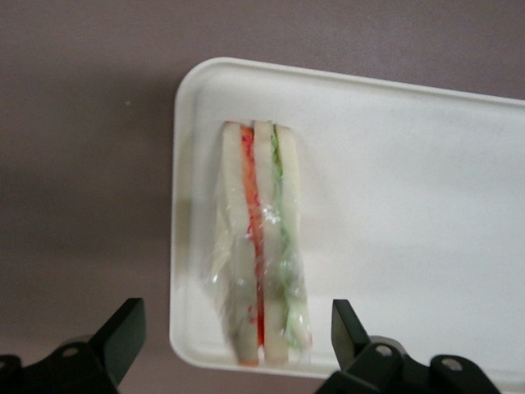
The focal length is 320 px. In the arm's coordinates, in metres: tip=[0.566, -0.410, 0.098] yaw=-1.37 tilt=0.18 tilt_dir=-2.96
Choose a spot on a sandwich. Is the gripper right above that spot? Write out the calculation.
Sandwich: at (262, 245)
Going straight down, the gripper lands at: (244, 268)
Gap right in the picture ≈ 0.011 m
Gap up in the picture ≈ 0.009 m
Picture right, in the arm's axes = (cos(yaw), sin(yaw)) = (cos(-1.37), sin(-1.37)) = (0.199, -0.980)
Picture up, in the arm's axes = (-sin(yaw), cos(yaw)) = (0.980, 0.199)
Move = gap right × picture right + gap up × picture up = 0.011 × (0.199, -0.980) + 0.009 × (0.980, 0.199) = (0.011, -0.009) m
Goal = tip + move = (0.566, -0.410) + (0.011, -0.009) = (0.577, -0.419) m
Length of the move = √(0.011² + (-0.009)²) = 0.014 m
Lined up (within 0.02 m)? 0.014 < 0.02, so yes
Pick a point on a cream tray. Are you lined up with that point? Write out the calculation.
Cream tray: at (394, 205)
Going straight down, the gripper lands at: (244, 268)
Gap right in the picture ≈ 0.114 m
Gap up in the picture ≈ 0.015 m
Picture right, in the arm's axes = (cos(yaw), sin(yaw)) = (cos(-1.37), sin(-1.37)) = (0.199, -0.980)
Picture up, in the arm's axes = (-sin(yaw), cos(yaw)) = (0.980, 0.199)
Move = gap right × picture right + gap up × picture up = 0.114 × (0.199, -0.980) + 0.015 × (0.980, 0.199) = (0.037, -0.109) m
Goal = tip + move = (0.566, -0.410) + (0.037, -0.109) = (0.603, -0.519) m
Length of the move = √(0.037² + (-0.109)²) = 0.115 m
Lined up (within 0.02 m)? 0.115 ≥ 0.02, so no
